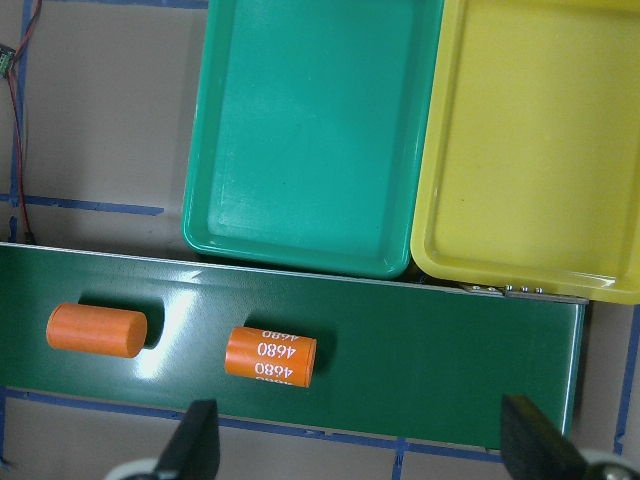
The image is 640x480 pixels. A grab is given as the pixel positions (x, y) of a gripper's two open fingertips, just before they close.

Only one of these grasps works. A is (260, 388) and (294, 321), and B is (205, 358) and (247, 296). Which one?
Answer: A

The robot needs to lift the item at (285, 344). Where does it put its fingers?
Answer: [[267, 386], [277, 320]]

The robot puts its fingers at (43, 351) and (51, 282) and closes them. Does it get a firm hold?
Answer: No

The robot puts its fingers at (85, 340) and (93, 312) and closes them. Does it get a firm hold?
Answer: No

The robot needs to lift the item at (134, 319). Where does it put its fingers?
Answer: [[98, 360], [103, 296]]

